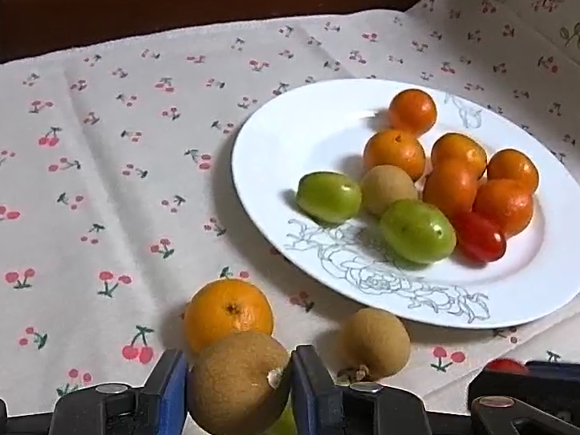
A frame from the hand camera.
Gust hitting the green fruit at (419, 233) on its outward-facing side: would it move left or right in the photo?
left
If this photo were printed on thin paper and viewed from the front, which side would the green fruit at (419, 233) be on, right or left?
right
